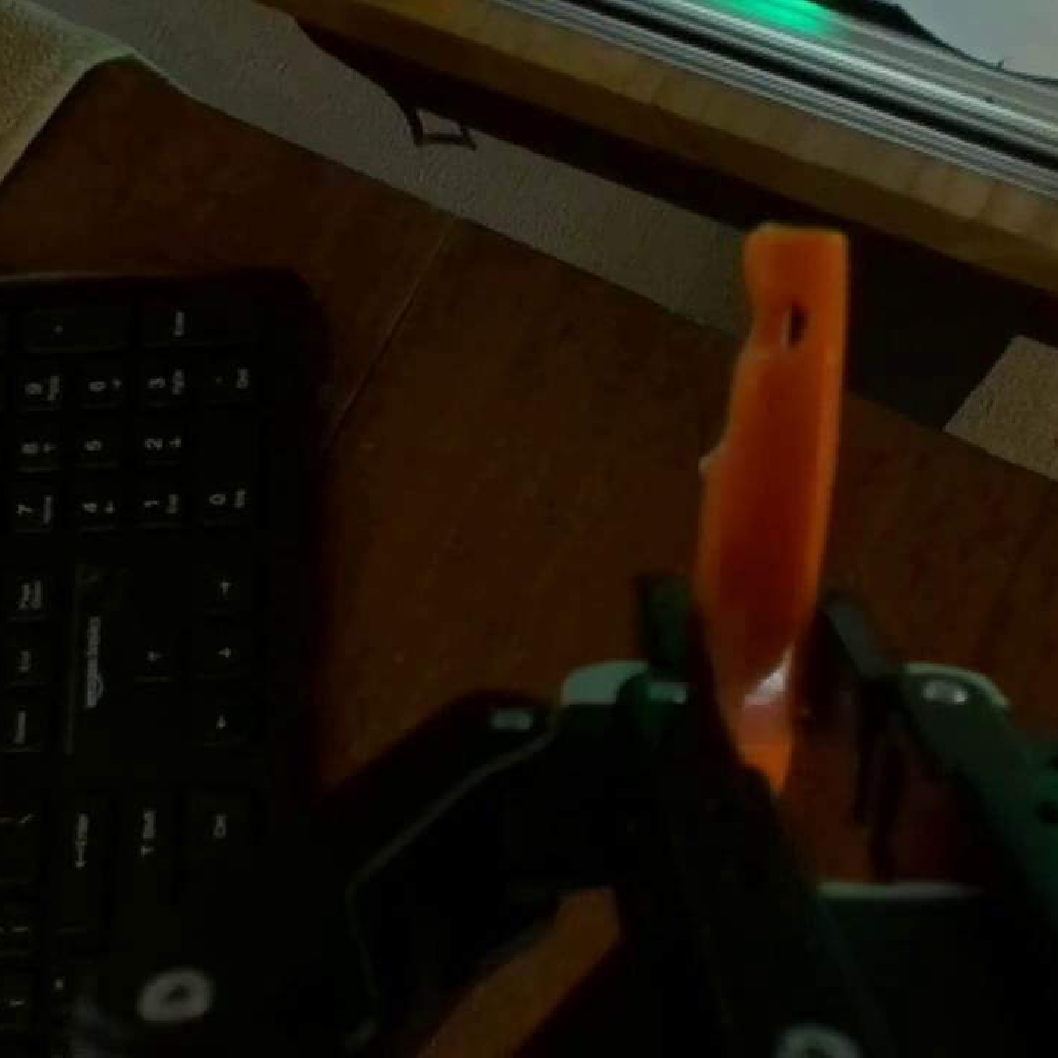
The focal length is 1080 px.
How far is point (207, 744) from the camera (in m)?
0.306
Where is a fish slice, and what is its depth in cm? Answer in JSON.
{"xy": [788, 428], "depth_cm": 15.1}
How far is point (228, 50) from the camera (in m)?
1.243
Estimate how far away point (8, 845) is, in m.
0.303
